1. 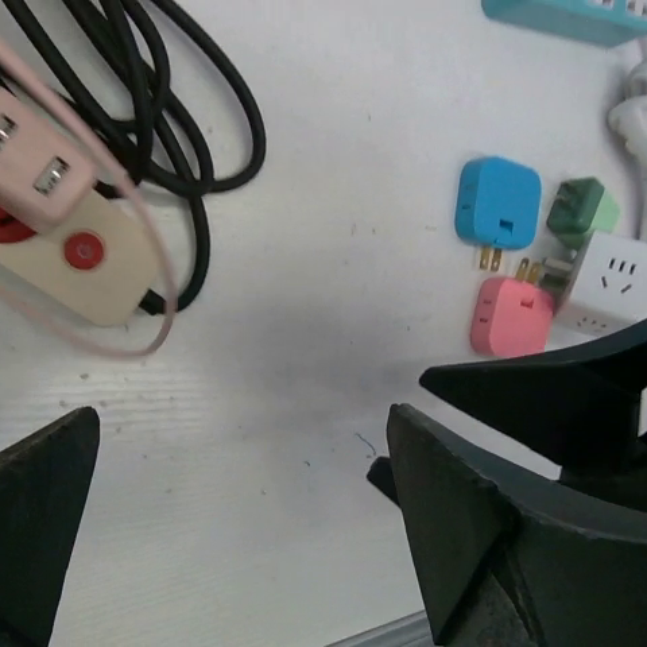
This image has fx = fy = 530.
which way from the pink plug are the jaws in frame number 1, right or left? Right
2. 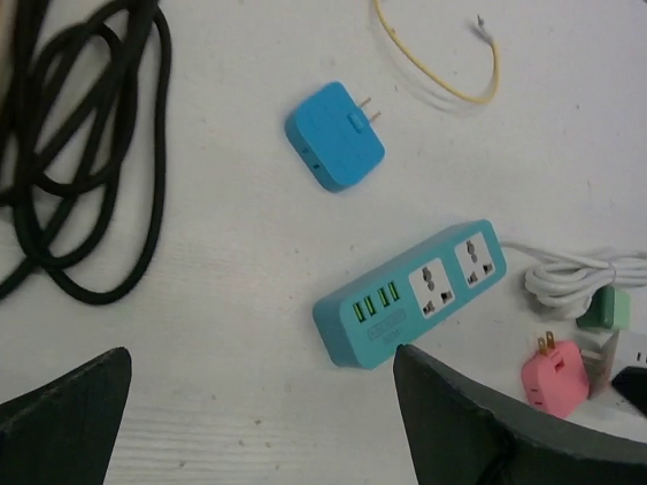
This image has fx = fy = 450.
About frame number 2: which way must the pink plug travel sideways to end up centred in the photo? Left
